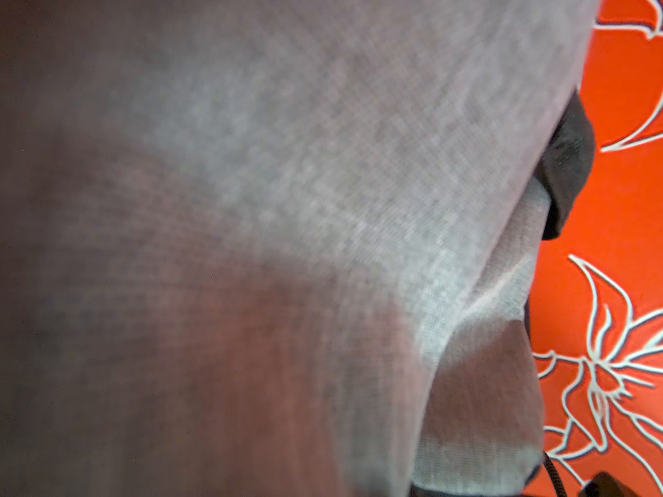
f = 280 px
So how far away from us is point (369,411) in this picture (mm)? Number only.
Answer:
71
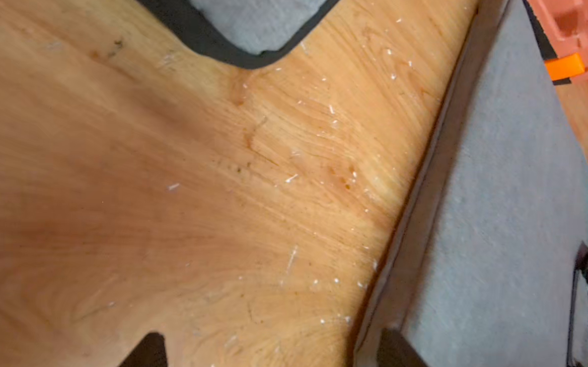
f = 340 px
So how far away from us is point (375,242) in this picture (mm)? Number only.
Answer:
230
